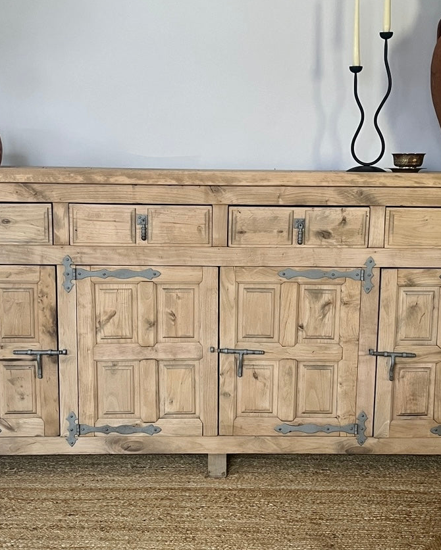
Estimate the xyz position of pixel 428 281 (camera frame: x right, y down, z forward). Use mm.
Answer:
(597, 20, 1842)

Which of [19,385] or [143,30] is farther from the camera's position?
[143,30]

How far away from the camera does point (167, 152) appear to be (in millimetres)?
2268

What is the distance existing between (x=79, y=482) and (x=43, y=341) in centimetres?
44

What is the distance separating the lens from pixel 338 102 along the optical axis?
7.43 feet

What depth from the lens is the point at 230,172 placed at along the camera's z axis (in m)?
1.77

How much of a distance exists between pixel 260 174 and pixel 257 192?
0.06 meters

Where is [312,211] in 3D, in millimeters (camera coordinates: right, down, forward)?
(262, -180, 1815)

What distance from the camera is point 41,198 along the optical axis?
1.78 m

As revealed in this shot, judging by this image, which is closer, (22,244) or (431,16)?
(22,244)

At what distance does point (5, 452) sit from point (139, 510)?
0.44m

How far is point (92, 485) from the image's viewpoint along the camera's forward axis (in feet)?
6.17

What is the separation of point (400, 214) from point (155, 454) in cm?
106

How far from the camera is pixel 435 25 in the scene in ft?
7.34

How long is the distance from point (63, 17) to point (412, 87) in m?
1.24

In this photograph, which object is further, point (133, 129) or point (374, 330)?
point (133, 129)

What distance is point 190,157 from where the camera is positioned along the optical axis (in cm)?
228

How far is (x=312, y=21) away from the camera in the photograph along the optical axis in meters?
2.22

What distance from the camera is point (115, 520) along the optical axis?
5.53ft

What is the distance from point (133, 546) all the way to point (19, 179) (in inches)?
39.5

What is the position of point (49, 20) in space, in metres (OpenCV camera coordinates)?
(-0.59, -0.87, 2.20)
